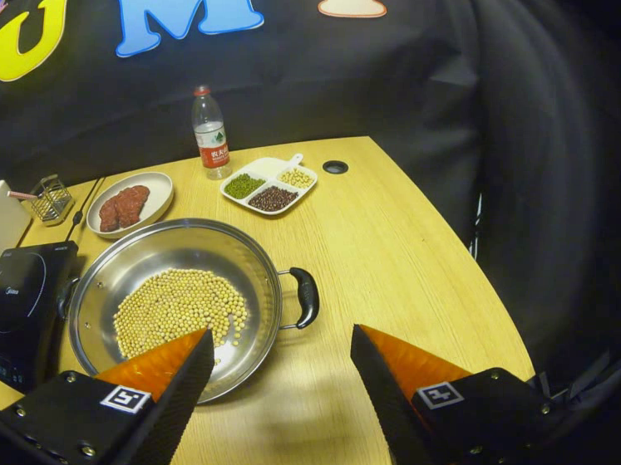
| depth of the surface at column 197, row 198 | 50.3 cm |
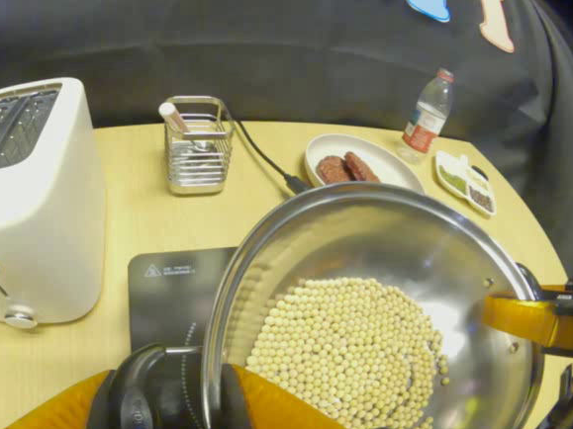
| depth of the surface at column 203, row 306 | 12.0 cm |
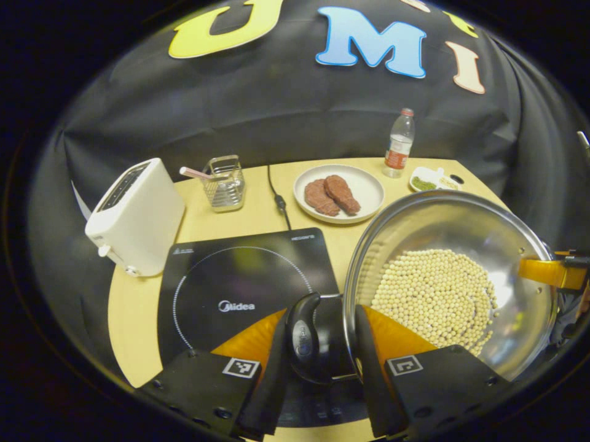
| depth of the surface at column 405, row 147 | 20.9 cm |
